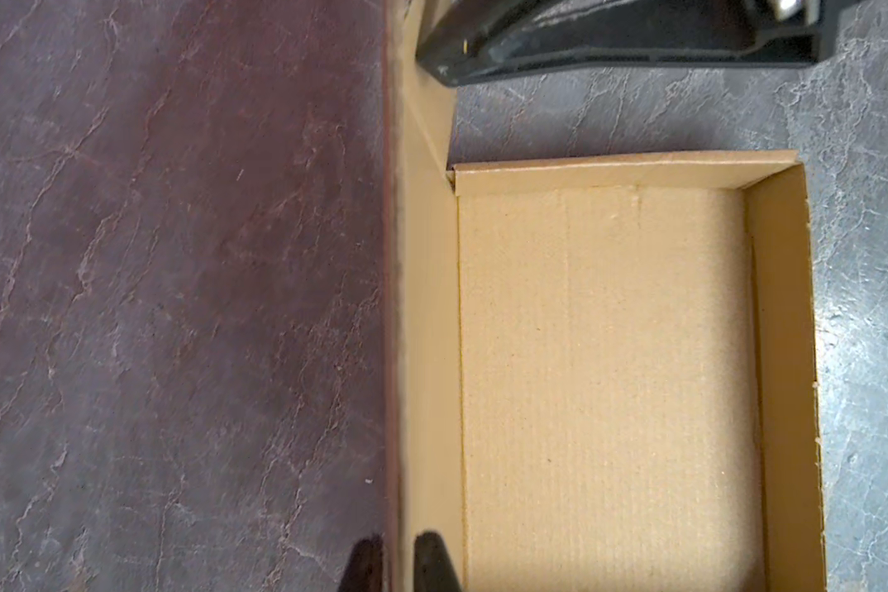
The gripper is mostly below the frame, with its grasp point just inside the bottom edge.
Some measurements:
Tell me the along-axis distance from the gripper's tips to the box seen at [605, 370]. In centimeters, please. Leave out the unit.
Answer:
14.1
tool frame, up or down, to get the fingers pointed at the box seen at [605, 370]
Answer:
down
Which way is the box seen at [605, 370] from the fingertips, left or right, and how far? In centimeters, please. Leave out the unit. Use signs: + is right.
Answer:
9.7
